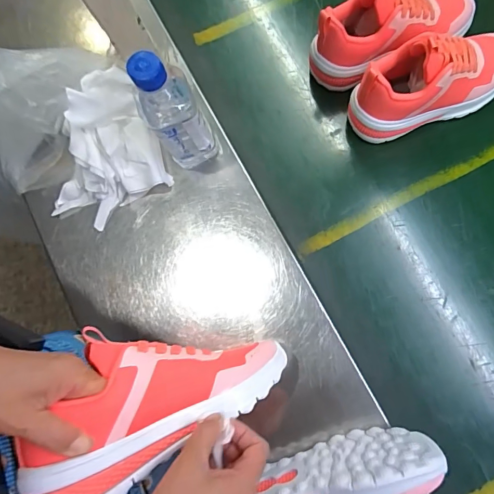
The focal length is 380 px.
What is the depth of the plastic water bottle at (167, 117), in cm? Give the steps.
Opposite edges: (141, 50), (199, 165)
Actual size: about 14.4 cm
Size in the image = sqrt((199 - 141)^2 + (165 - 50)^2) = 129 px
Depth = focal length * actual size / size in the image = 380 * 14.4 / 129 = 42.4 cm
